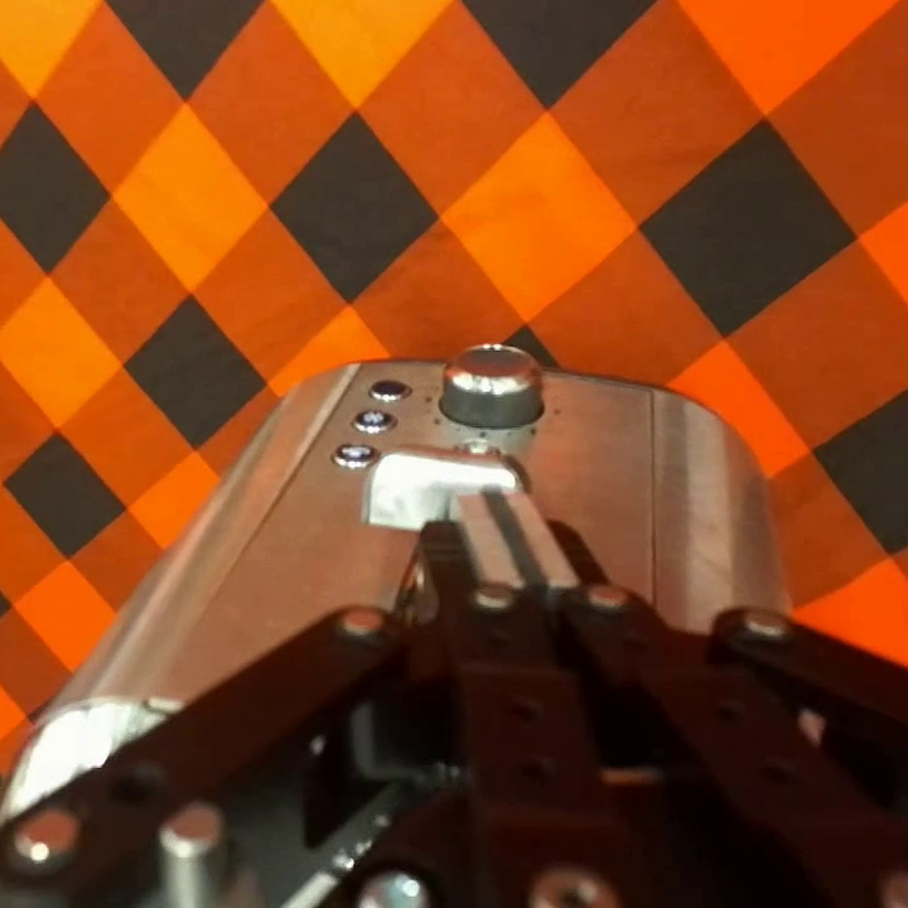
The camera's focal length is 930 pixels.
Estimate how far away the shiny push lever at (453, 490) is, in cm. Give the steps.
Actual size ≈ 3.4 cm
Opposite edges: (363, 490), (523, 490)
Size in pixels = 523 - 363 = 160 px
Distance = focal length × actual size / size in pixels = 930 × 3.4 / 160 = 19.8 cm
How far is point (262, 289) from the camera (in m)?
0.300
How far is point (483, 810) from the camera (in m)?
0.083
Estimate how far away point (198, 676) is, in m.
0.162
